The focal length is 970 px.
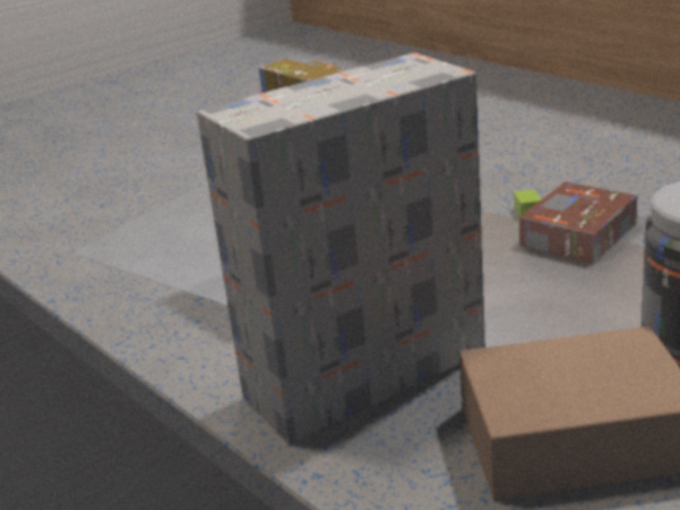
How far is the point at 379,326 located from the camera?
638 millimetres

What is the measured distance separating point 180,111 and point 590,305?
0.690m

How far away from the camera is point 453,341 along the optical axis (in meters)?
0.681

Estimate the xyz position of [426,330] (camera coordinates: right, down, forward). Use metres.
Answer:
(0.059, 0.051, 0.663)

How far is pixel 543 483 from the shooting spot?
56.5cm

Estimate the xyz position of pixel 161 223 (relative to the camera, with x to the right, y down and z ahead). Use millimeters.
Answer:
(-174, -31, 955)

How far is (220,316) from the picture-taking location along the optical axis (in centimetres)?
78.5

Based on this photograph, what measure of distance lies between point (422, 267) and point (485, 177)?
1.200 feet

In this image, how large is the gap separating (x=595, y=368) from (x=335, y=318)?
6.43 inches

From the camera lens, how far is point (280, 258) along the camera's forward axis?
22.68 inches

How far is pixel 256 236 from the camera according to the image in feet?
1.862

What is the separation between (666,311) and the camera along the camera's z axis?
0.648m

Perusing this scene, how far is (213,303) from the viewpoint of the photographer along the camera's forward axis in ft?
2.639

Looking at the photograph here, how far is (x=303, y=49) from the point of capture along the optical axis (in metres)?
1.477

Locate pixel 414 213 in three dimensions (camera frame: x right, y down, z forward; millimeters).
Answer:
(47, -26, 620)

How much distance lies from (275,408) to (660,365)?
0.794ft
